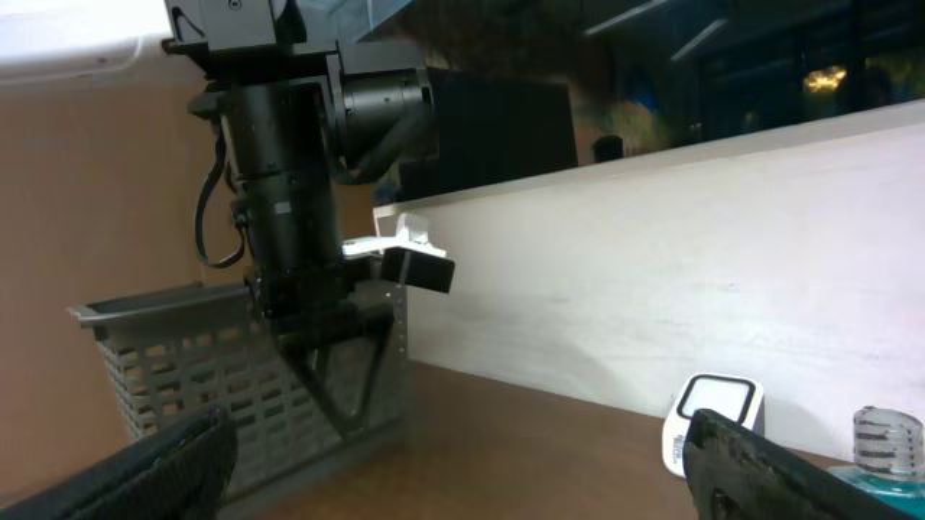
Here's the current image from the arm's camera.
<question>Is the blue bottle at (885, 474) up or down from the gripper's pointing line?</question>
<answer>Down.</answer>
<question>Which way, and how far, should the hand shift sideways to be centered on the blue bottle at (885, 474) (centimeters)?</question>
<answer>Right 26.0 centimeters.</answer>
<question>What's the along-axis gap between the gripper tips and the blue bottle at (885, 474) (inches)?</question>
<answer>5.3 inches.</answer>
